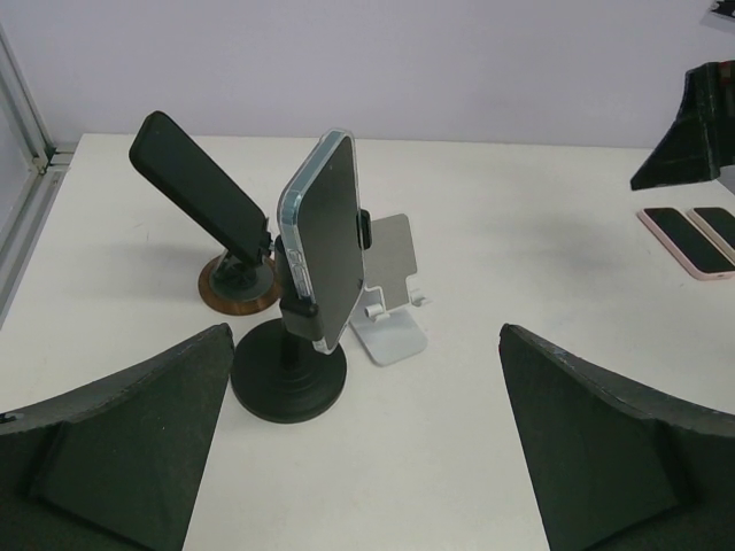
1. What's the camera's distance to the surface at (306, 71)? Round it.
It's roughly 66 cm from the lens.
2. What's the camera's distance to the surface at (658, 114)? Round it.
It's roughly 81 cm from the lens.
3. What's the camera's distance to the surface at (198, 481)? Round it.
It's roughly 12 cm from the lens.
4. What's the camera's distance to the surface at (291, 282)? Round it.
It's roughly 27 cm from the lens.
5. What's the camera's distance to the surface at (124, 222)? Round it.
It's roughly 55 cm from the lens.
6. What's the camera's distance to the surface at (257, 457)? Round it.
It's roughly 38 cm from the lens.
